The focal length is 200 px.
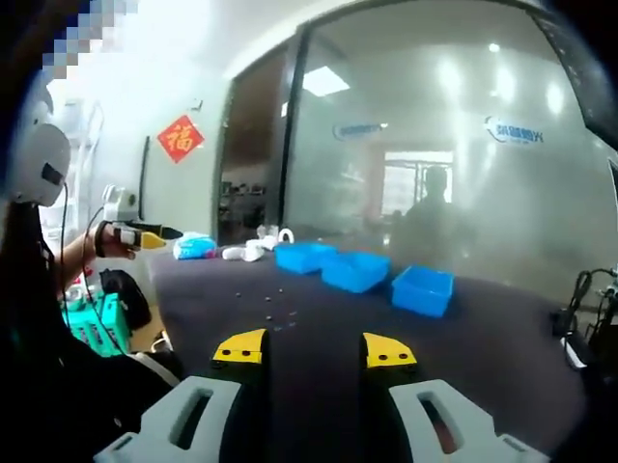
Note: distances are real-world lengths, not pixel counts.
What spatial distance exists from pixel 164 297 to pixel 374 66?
1103 mm

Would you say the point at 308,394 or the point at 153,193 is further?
the point at 153,193

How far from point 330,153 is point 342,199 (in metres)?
0.22

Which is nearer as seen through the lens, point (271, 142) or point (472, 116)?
point (472, 116)

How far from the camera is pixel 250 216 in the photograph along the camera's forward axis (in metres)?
1.48

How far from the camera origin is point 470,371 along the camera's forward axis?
0.537ft

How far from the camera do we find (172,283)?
37.0 cm

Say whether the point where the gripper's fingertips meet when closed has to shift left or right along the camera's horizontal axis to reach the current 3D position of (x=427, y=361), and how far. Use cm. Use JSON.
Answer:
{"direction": "right", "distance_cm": 13.0}

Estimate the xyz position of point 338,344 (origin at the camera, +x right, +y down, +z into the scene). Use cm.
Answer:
(2.6, 14.5, 25.2)

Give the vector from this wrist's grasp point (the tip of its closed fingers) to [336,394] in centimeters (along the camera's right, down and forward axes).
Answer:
(0.6, 10.3, 3.6)

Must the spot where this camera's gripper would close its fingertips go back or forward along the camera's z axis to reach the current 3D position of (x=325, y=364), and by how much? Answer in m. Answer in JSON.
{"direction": "forward", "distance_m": 0.084}

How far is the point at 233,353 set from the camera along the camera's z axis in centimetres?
7.3

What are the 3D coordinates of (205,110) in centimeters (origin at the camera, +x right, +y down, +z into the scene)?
(-102.8, -115.8, 137.2)

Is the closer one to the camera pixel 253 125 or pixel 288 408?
pixel 288 408

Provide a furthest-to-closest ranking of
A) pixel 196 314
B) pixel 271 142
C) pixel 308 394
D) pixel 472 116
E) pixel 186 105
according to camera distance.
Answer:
1. pixel 186 105
2. pixel 271 142
3. pixel 472 116
4. pixel 196 314
5. pixel 308 394

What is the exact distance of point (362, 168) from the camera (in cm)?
77.0

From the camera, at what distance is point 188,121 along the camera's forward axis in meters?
1.30

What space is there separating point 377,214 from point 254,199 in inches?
38.27

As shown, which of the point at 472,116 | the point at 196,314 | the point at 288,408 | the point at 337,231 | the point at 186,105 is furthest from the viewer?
the point at 186,105

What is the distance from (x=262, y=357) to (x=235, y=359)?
0.038 feet

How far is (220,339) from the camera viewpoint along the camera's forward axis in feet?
0.76

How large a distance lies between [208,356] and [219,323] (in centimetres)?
7.8

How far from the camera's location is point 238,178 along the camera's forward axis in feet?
4.96

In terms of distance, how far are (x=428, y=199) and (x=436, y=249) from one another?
0.573ft

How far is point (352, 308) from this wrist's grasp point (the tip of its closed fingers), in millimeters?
252

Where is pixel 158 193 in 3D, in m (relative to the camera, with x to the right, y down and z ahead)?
(-1.325, -0.374, 1.285)

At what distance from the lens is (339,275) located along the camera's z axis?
17.89 inches
